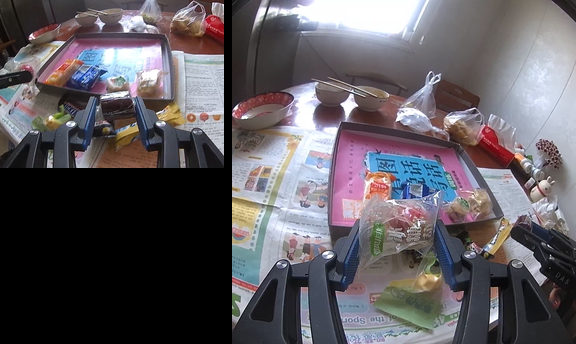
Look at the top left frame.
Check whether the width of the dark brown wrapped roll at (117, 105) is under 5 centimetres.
yes
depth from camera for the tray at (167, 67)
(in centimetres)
25.9 centimetres
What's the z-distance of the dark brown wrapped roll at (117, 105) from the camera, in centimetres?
10.7 centimetres
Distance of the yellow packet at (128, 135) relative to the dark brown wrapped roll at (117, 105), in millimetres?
75 millimetres
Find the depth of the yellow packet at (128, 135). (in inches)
6.0 inches
